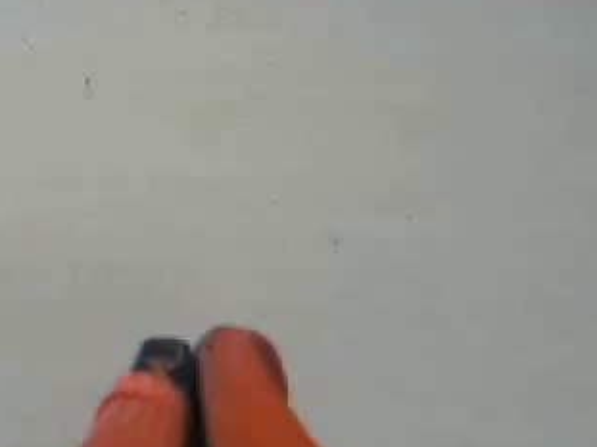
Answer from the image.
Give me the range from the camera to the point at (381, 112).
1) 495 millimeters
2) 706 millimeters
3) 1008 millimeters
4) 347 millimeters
1
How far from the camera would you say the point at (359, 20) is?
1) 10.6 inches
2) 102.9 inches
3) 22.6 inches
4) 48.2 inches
3
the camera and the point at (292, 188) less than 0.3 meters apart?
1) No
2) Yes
1
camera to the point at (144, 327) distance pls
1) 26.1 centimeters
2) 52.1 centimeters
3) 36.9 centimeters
3
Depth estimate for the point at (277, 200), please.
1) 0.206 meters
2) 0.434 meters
2
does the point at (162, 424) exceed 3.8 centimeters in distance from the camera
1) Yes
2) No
1
